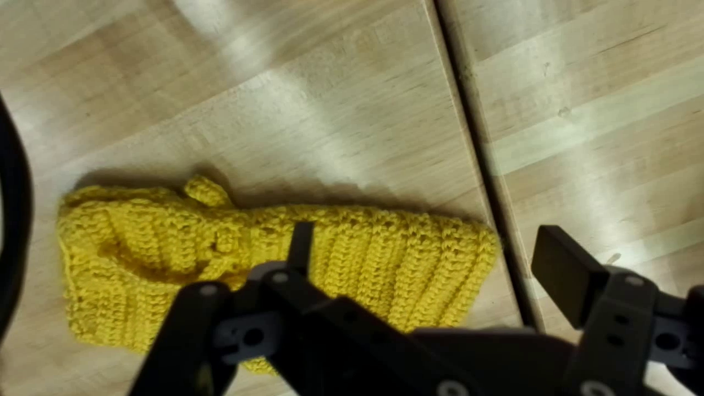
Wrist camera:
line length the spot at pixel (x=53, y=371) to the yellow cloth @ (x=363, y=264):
27 cm
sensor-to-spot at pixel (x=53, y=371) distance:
33 cm
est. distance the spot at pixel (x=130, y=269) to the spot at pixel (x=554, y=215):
28 cm
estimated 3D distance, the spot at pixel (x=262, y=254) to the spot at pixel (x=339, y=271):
5 cm
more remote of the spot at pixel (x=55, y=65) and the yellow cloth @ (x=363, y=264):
The yellow cloth @ (x=363, y=264)
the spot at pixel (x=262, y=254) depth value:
25 cm
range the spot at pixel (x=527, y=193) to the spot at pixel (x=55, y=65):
29 cm
